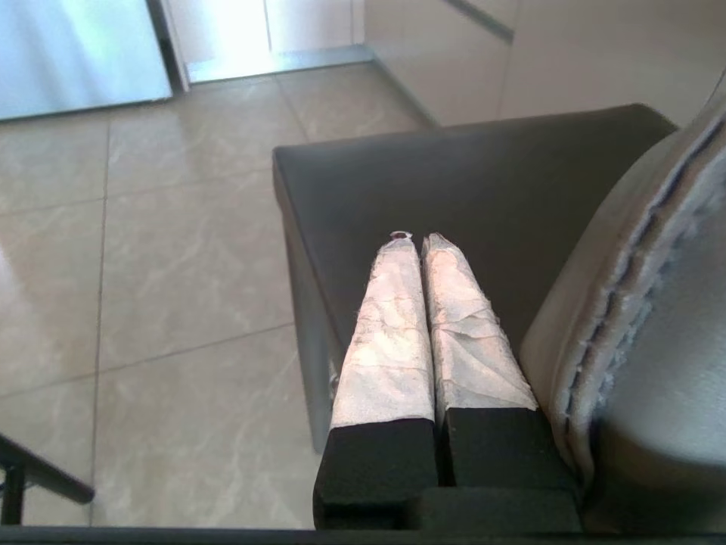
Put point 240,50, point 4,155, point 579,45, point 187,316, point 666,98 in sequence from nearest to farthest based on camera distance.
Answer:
point 666,98 → point 579,45 → point 187,316 → point 4,155 → point 240,50

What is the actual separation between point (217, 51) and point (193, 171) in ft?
2.186

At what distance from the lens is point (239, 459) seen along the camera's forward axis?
0.845 meters

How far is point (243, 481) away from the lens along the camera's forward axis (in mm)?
819

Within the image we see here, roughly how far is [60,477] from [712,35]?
3.516 feet

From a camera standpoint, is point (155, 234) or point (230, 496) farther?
point (155, 234)

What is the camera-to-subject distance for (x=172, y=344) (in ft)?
3.337

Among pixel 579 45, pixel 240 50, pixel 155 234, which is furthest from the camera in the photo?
pixel 240 50

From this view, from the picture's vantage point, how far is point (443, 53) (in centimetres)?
124.4

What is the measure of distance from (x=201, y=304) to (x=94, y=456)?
37.0 centimetres

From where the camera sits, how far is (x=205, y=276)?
3.824 ft

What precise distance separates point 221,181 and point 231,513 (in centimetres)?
95.7

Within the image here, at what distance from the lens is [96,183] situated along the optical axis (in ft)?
4.678

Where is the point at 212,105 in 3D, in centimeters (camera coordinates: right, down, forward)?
(-54.1, -60.1, 178.3)

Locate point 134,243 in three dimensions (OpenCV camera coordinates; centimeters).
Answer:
(-57.1, -7.3, 124.3)

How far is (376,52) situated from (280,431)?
1312mm

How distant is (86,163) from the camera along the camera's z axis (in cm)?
149.5

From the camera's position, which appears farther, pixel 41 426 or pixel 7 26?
pixel 7 26

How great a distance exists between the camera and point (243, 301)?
3.638 feet

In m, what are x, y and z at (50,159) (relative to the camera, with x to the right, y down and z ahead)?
(-0.950, -0.344, 1.509)

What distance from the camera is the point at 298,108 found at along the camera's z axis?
1.784 m

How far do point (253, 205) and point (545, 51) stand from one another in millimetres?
826

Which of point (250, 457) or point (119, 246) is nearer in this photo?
point (250, 457)
